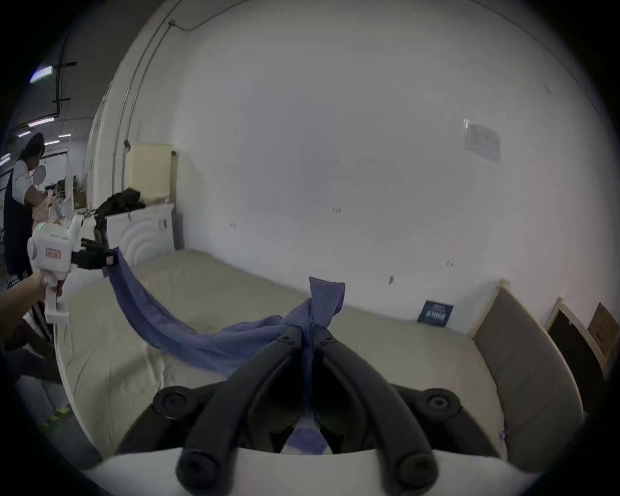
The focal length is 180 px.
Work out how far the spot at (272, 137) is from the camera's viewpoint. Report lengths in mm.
Roughly 857 mm.
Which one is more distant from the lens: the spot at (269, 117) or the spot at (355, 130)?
That would be the spot at (269, 117).
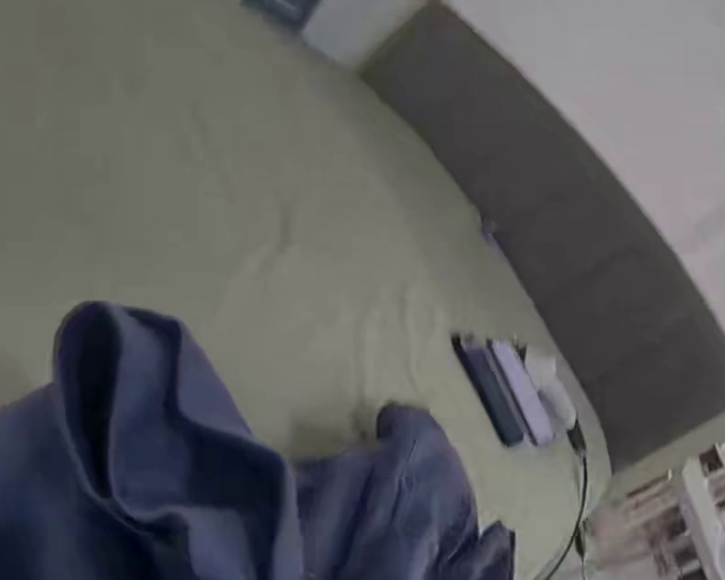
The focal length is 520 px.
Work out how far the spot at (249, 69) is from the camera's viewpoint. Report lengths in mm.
Roughly 719 mm.
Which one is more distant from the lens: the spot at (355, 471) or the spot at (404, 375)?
That would be the spot at (404, 375).
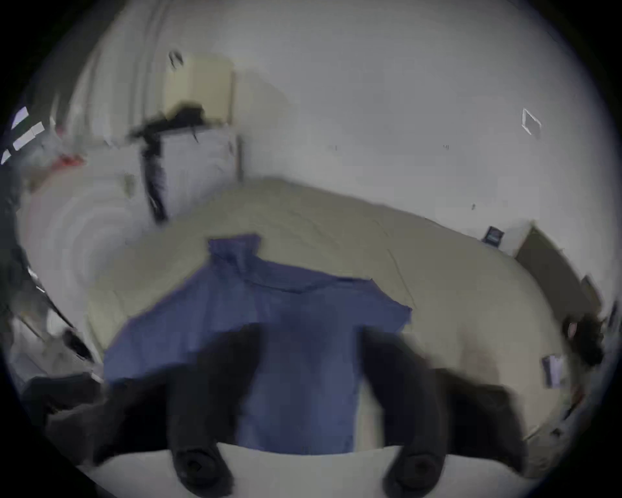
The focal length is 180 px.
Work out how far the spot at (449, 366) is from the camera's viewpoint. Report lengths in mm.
Roughly 270 mm.
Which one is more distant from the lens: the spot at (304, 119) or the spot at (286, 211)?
That would be the spot at (304, 119).
